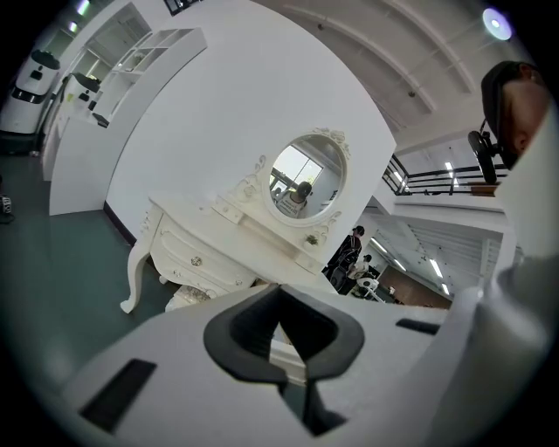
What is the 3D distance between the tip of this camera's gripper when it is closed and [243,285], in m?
0.381

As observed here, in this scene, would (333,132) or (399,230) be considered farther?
(399,230)

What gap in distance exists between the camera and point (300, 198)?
32.06 inches

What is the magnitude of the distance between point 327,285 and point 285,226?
44.2 centimetres

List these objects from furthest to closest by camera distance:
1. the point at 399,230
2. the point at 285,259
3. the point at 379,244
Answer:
the point at 379,244 → the point at 399,230 → the point at 285,259

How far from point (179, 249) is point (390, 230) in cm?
522.1

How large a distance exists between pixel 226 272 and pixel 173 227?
0.232m

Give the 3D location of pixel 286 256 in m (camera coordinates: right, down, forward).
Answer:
(0.041, 0.197, 0.735)

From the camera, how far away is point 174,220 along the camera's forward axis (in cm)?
35.0

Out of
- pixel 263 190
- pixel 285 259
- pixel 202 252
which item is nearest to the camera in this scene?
pixel 202 252

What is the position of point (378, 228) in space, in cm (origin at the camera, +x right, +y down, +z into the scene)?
(365.0, 24.1, 414.8)

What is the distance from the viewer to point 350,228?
867mm

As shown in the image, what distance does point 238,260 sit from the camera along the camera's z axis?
39.8 centimetres

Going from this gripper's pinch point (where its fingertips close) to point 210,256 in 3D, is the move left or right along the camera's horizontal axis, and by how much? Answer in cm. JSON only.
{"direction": "left", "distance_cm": 22.9}

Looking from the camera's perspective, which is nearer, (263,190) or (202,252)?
(202,252)

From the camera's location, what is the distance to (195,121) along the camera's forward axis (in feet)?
2.205

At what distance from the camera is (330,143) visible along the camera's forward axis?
0.753m

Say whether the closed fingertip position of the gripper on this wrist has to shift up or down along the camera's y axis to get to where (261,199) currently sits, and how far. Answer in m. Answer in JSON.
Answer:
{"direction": "up", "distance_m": 0.186}

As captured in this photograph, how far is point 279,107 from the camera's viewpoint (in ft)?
2.249

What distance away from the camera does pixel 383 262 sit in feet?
17.641

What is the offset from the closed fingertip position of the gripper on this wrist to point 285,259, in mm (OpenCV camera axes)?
(25, 148, 568)

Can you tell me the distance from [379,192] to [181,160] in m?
3.416

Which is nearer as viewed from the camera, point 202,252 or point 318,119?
point 202,252

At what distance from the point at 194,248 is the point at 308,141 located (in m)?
0.848

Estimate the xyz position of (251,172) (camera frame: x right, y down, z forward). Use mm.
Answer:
(-159, -293, 743)

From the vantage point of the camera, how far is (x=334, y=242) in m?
0.856

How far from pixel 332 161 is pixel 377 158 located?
405 mm
